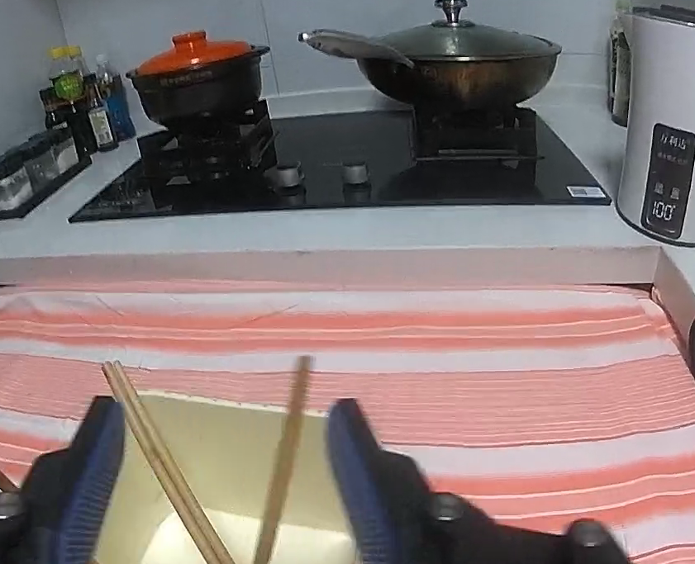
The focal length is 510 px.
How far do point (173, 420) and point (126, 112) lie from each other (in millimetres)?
959

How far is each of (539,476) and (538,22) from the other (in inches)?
34.99

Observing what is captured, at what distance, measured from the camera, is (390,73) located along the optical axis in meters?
0.644

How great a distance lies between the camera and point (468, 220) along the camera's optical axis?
0.568 metres

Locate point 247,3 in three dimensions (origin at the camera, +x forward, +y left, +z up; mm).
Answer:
(917, 178, 572)

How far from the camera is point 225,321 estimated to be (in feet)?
1.707

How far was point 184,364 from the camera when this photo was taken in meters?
0.473

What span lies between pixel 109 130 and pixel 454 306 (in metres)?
0.835

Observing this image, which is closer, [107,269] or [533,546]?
[533,546]

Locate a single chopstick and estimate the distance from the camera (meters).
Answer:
(281, 487), 0.280 meters

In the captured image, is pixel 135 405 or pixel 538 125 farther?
pixel 538 125

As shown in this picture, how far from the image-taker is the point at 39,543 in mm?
59

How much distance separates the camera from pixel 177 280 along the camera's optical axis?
569mm

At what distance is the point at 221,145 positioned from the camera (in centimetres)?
76.0

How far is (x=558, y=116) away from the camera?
88.3 centimetres

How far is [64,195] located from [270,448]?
0.723 m

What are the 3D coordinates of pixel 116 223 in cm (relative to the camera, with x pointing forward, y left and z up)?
(64.7, 31.7, 8.2)

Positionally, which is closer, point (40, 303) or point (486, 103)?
point (40, 303)
